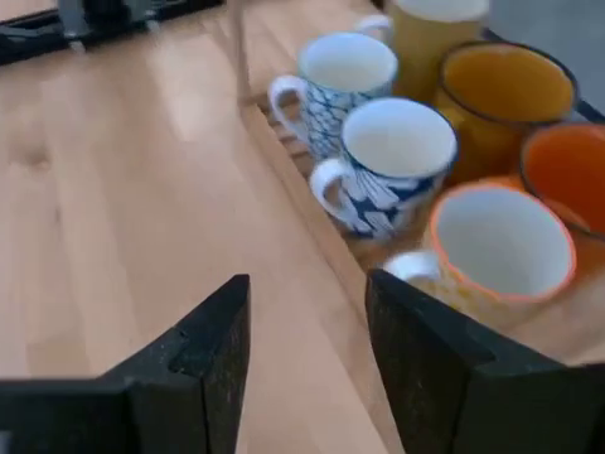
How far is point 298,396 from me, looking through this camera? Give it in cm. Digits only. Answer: 31.0
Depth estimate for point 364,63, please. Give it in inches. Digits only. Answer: 14.0
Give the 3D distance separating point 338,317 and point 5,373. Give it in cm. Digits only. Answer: 27.7
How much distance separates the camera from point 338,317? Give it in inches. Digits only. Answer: 13.6
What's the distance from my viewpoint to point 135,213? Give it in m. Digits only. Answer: 0.396
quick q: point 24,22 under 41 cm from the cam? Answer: Nope.
